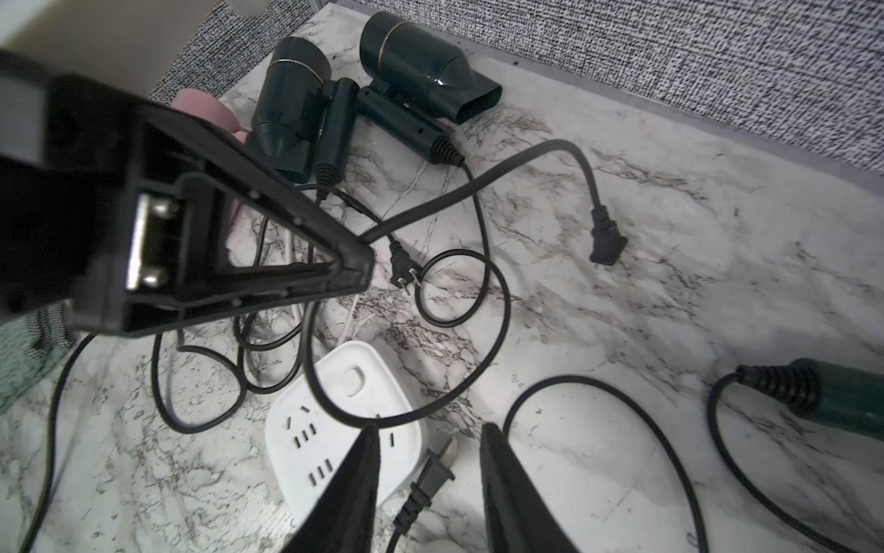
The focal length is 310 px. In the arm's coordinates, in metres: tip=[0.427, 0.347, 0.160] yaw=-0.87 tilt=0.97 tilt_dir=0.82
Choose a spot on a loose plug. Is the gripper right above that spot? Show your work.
Loose plug: pixel (432, 474)
Spot straight below the gripper: (467, 446)
Error right in the picture ~ -0.020 m
Error up in the picture ~ -0.014 m
Picture right, in the arm's axes = (cos(yaw), sin(yaw)) = (cos(-0.87), sin(-0.87)) = (0.645, -0.764)
Picture up, in the arm's axes = (-sin(yaw), cos(yaw)) = (0.764, 0.645)
Move = error right * picture right + error up * picture up = -0.020 * (0.645, -0.764) + (-0.014) * (0.764, 0.645) = (-0.024, 0.006) m
New position = tip + move = (0.427, 0.347) + (-0.024, 0.006) = (0.403, 0.353) m
Length of the move = sqrt((-0.024)**2 + 0.006**2) = 0.025 m
Lined up (within 0.02 m)? 0.025 >= 0.02, so no
